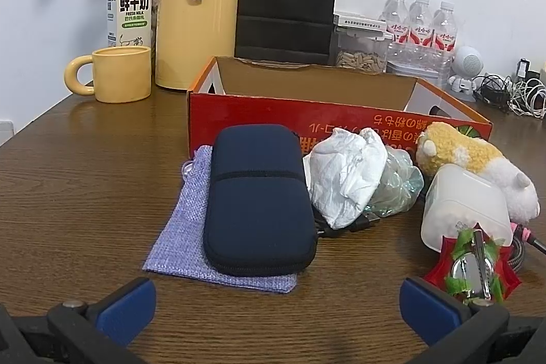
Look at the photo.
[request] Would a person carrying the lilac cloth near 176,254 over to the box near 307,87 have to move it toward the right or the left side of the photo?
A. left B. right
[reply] B
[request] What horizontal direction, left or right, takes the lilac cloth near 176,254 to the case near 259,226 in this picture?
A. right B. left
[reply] A
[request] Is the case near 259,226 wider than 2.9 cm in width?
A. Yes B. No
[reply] A
